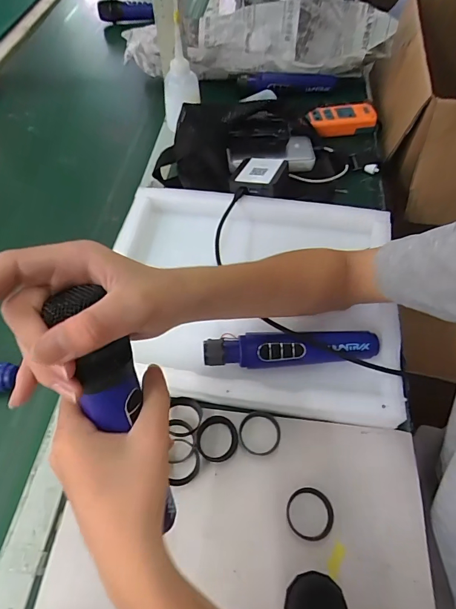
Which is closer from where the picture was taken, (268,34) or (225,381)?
(225,381)

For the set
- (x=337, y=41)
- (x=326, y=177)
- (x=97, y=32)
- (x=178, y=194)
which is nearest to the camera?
(x=178, y=194)

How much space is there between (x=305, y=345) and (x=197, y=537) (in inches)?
8.35

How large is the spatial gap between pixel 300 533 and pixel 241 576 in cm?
6.5

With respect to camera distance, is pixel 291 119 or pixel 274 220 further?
pixel 291 119

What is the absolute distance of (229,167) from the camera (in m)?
0.611

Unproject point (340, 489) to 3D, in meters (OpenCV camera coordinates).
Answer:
(0.112, 0.185, 0.383)

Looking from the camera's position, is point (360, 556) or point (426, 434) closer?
point (360, 556)

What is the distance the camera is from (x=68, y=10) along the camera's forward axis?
36.15 inches

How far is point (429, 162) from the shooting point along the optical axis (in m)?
0.615

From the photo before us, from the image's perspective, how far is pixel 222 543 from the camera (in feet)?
1.170

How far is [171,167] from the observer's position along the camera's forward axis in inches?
22.72

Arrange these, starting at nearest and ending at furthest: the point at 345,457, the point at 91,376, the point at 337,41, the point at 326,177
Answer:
1. the point at 91,376
2. the point at 345,457
3. the point at 326,177
4. the point at 337,41

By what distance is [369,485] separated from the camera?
0.384m

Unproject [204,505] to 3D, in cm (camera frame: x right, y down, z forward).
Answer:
(-2.3, 19.5, 37.3)

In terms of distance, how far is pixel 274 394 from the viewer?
396 millimetres

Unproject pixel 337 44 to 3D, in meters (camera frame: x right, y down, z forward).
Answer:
(0.205, -0.486, 0.716)

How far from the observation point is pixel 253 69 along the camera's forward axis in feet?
2.459

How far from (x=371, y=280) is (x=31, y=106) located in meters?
0.749

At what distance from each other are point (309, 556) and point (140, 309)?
0.954ft

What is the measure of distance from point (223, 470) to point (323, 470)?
0.338ft

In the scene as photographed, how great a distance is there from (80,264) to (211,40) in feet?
2.271

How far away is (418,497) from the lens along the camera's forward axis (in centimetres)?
37.2
